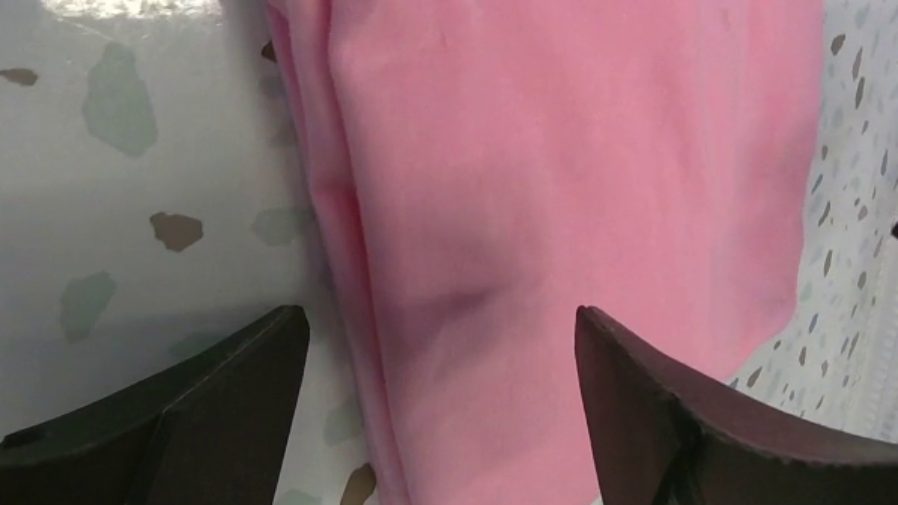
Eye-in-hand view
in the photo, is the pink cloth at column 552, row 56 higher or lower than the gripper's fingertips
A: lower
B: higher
B: higher
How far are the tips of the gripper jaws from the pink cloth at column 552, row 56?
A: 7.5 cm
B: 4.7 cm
A: 7.5 cm
